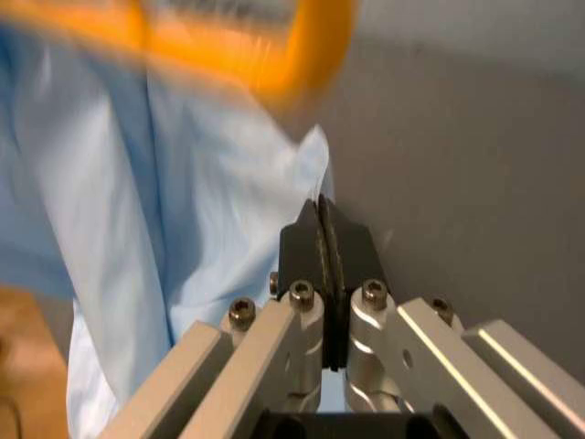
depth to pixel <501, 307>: 23 centimeters
